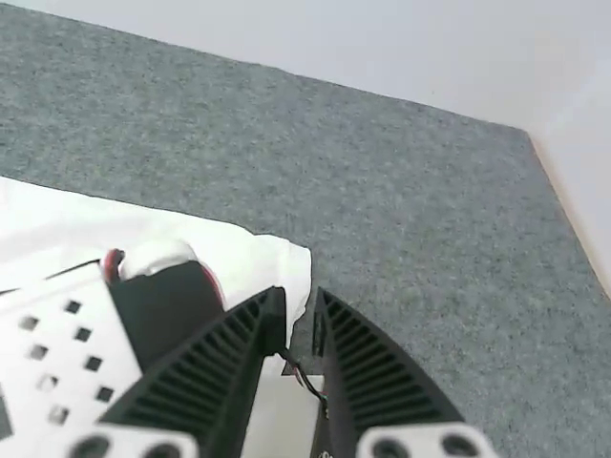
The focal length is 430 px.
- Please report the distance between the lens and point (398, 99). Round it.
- Approximately 59 cm.
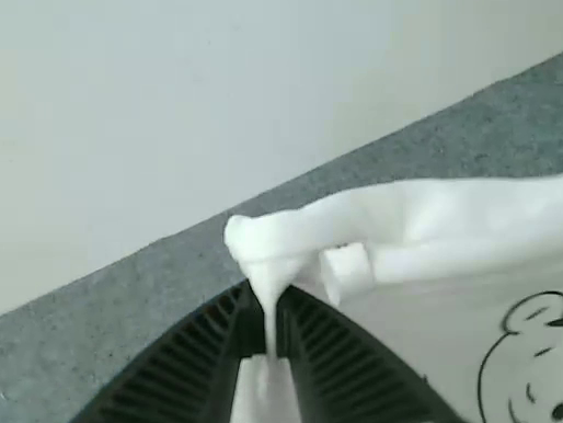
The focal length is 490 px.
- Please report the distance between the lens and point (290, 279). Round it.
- Approximately 13 cm.
